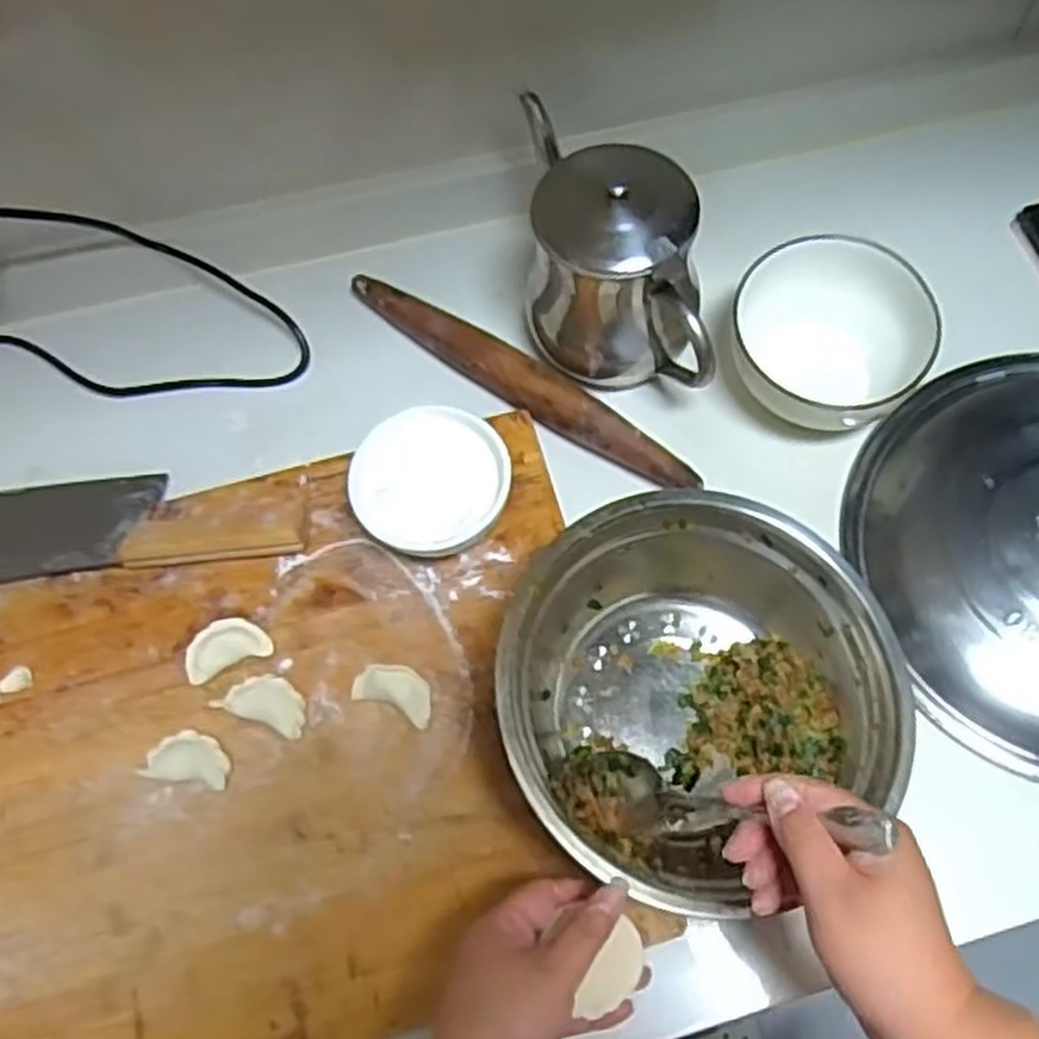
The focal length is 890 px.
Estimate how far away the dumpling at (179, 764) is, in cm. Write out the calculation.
Opposite edges: (148, 752), (231, 767)
Physical span ≈ 5.0 cm
Apparent span = √((231 - 148)² + (767 - 752)²) = 84 px
Depth = focal length · physical span / apparent span = 890 · 5.0 / 84 = 53.0 cm
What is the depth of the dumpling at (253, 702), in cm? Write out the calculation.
Opposite edges: (215, 701), (300, 736)
Physical span ≈ 5.5 cm
Apparent span = √((300 - 215)² + (736 - 701)²) = 92 px
Depth = focal length · physical span / apparent span = 890 · 5.5 / 92 = 53.2 cm
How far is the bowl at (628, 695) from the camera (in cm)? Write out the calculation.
Opposite edges: (709, 491), (712, 921)
Physical span ≈ 24.6 cm
Apparent span = √((712 - 709)² + (921 - 491)²) = 430 px
Depth = focal length · physical span / apparent span = 890 · 24.6 / 430 = 50.9 cm
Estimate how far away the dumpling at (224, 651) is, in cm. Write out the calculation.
Opposite edges: (186, 675), (271, 639)
Physical span ≈ 5.7 cm
Apparent span = √((271 - 186)² + (675 - 639)²) = 92 px
Depth = focal length · physical span / apparent span = 890 · 5.7 / 92 = 55.1 cm
